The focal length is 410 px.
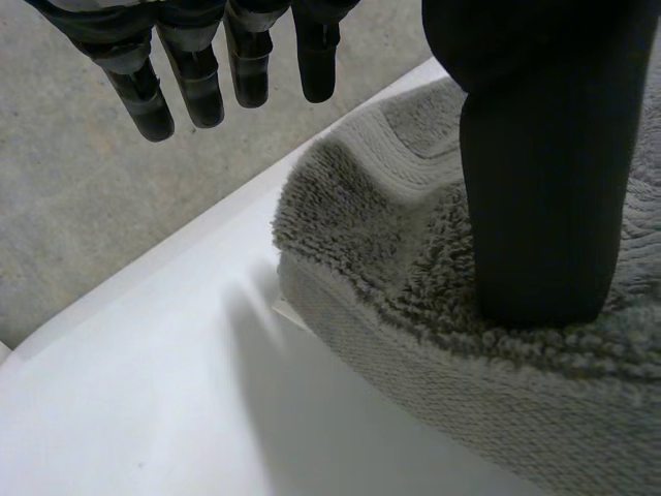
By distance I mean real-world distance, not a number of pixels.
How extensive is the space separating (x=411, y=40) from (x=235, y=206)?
38.5cm

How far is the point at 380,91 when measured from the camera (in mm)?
631

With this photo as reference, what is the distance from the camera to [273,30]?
0.55 metres

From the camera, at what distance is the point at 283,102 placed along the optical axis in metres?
0.58

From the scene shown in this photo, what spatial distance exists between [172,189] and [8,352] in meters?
0.29

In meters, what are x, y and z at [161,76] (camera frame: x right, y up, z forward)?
(-0.219, 0.225, 0.518)

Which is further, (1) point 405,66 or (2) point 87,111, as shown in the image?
(1) point 405,66

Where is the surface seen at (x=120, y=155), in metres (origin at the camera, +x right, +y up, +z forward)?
(-0.274, 0.124, 0.522)

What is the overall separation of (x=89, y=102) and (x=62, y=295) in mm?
251

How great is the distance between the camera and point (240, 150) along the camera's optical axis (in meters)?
0.58

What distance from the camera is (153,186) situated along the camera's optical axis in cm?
54.5

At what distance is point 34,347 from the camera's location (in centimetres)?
46.8

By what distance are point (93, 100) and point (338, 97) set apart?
12.91 inches

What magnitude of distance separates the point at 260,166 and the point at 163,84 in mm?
163

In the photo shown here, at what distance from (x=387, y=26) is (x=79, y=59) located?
0.42 m

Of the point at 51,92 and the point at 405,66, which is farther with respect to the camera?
the point at 405,66

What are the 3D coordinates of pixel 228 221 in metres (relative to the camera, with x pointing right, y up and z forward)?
(-0.125, 0.036, 0.492)

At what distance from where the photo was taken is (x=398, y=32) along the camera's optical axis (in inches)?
24.48

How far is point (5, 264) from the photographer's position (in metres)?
0.50

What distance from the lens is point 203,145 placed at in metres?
0.56

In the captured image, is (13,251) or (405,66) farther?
(405,66)
